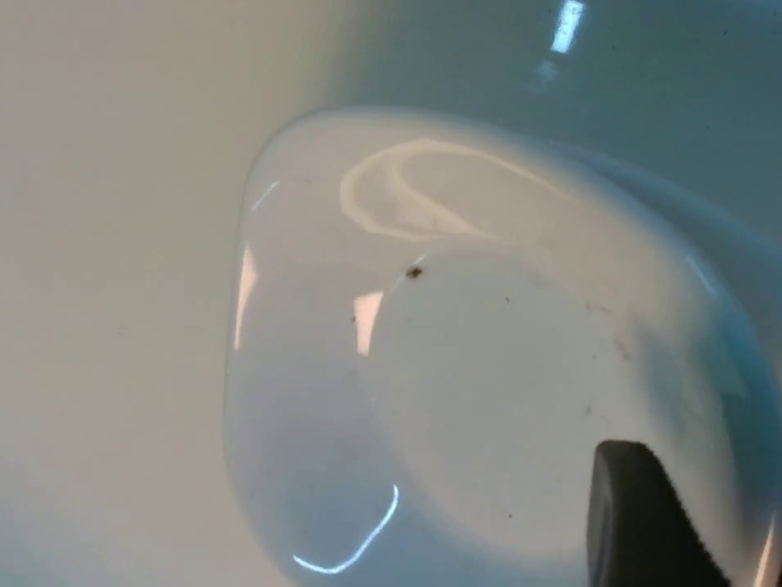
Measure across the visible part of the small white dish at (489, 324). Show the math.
Physical size ≈ 13.6 cm
Edges: (230, 347), (758, 347)
Size in pixels = 758 − 230 = 528 px
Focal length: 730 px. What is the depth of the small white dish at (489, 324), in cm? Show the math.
Depth = focal length × physical size / size in pixels = 730 × 13.6 / 528 = 18.8 cm
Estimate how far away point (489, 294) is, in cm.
18.3
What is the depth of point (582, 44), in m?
0.17
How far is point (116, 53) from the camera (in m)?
0.21
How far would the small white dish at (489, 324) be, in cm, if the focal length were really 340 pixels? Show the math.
Depth = focal length × physical size / size in pixels = 340 × 13.6 / 528 = 8.8 cm
